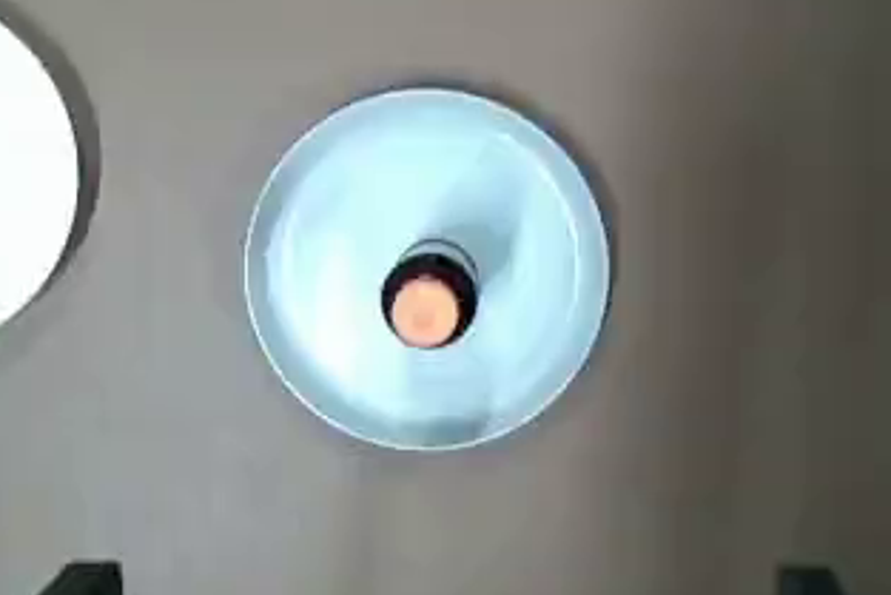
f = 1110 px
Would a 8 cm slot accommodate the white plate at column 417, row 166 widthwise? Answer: No
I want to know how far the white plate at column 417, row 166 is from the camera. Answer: 56.6 cm
